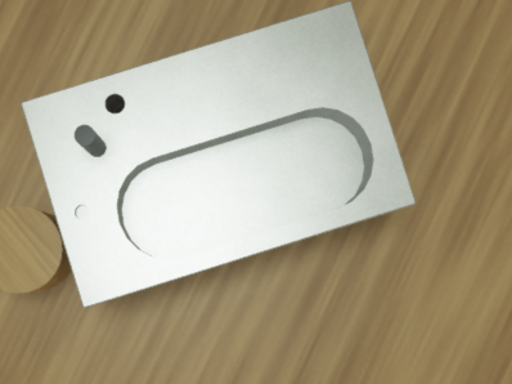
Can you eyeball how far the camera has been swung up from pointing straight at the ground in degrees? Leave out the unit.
6
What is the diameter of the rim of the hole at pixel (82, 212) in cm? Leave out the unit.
0.5
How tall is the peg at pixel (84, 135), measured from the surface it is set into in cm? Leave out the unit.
2.6
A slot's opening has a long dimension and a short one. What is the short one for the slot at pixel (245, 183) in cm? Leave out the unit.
3.2
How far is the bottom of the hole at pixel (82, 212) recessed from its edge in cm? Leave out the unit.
0.4
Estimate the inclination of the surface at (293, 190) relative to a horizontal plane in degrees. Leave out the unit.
0
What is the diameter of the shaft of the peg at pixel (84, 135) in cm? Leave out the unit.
0.6
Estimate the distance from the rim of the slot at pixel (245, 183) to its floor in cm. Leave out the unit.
1.8
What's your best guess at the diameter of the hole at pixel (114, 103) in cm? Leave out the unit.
0.6
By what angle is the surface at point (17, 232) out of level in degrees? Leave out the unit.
0
